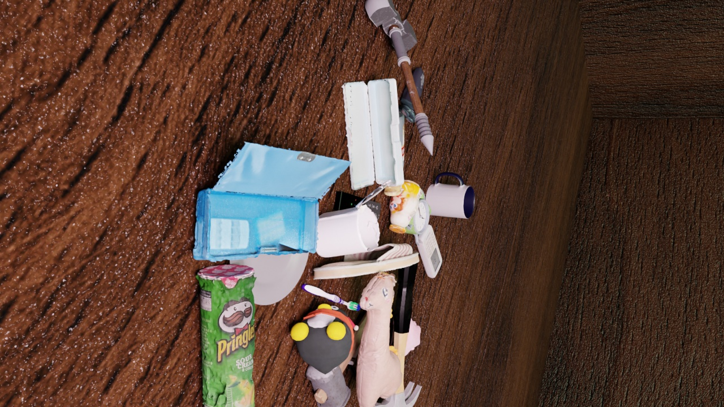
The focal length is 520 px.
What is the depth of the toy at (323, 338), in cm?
86.6
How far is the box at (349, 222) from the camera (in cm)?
85.0
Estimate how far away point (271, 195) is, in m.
0.692
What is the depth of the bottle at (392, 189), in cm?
103.4
